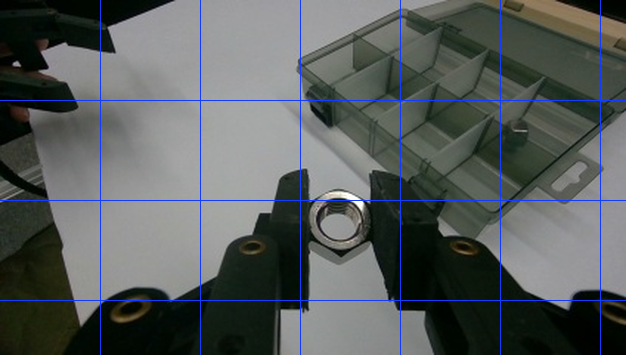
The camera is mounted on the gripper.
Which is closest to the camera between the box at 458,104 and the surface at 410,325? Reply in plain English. Between the box at 458,104 and the surface at 410,325, the lens is nearest to the surface at 410,325.
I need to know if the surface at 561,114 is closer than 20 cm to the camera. no
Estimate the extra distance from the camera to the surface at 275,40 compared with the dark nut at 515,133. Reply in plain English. The surface at 275,40 is more remote from the camera than the dark nut at 515,133 by 16.4 cm.
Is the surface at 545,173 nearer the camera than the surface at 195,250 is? yes
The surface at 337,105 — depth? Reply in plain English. Seen from the camera, the surface at 337,105 lies at a depth of 25.3 cm.
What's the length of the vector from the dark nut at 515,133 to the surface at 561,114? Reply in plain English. The actual distance between the dark nut at 515,133 and the surface at 561,114 is close to 7.4 cm.
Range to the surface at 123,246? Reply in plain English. From where the picture was taken, the surface at 123,246 is about 23.2 cm away.
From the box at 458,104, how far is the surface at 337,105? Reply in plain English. The straight-line distance between the box at 458,104 and the surface at 337,105 is 9.0 cm.
